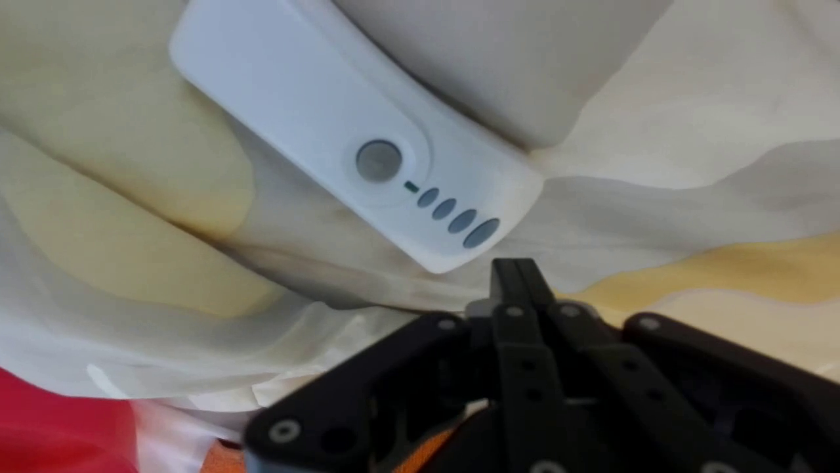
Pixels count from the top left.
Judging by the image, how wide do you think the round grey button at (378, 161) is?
1.5 centimetres.
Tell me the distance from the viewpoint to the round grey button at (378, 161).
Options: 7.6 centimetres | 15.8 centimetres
15.8 centimetres
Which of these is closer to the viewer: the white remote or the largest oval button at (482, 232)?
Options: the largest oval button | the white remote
the white remote
